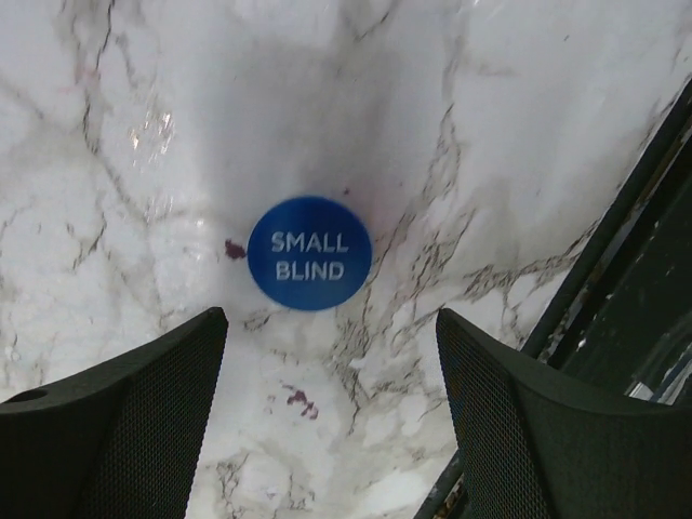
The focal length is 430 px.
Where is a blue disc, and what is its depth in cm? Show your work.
Pixel: (308, 248)
Edges: (248, 254), (372, 254)
Span in pixels = 372 - 248 = 124 px
Actual span ≈ 4.9 cm
Distance from the camera = focal length · actual span / span in pixels = 430 · 4.9 / 124 = 17.0 cm
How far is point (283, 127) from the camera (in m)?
0.15
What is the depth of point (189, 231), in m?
0.16
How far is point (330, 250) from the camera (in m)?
0.17
